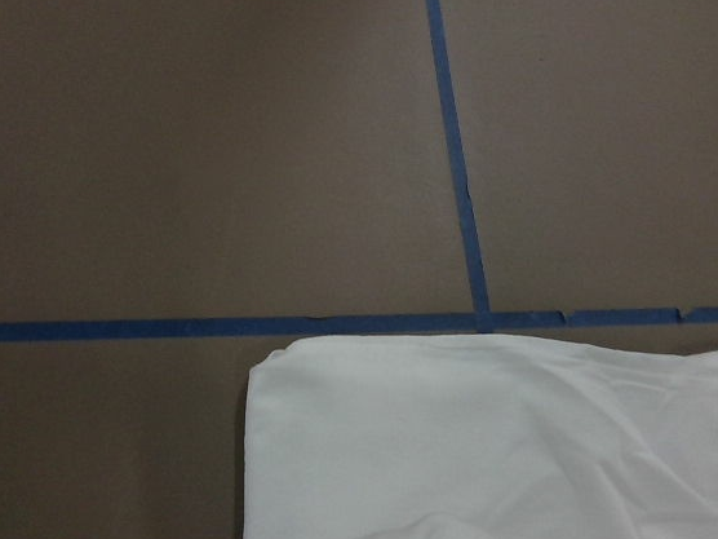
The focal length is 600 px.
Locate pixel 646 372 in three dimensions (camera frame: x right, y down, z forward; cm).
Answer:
(16.5, 5.9, 34.7)

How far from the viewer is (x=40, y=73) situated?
360 millimetres

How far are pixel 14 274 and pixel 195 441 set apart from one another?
132mm

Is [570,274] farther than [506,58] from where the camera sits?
No

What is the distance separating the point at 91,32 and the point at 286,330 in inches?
8.92

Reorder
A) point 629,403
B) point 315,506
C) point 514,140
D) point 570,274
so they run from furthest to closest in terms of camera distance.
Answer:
point 514,140 → point 570,274 → point 629,403 → point 315,506

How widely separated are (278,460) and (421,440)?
7.6 cm

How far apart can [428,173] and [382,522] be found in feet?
0.672

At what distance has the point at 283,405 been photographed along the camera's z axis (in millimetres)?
309

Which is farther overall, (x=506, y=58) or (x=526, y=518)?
(x=506, y=58)

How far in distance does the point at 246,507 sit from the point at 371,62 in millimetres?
283

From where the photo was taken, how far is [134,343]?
312 mm

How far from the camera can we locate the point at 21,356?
0.301 meters

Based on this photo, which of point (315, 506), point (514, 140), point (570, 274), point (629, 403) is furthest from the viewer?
point (514, 140)

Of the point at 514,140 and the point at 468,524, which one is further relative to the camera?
the point at 514,140

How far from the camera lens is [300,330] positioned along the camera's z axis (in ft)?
1.081

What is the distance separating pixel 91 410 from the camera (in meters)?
0.297

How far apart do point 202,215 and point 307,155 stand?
7.4 centimetres

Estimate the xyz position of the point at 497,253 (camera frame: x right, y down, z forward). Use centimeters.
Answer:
(8.4, -0.9, 36.5)

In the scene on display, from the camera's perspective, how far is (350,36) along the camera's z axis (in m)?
0.406

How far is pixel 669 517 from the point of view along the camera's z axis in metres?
0.322

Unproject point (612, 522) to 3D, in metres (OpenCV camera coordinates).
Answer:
(0.134, 0.134, 0.317)

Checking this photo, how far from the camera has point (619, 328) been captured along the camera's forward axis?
1.182 ft
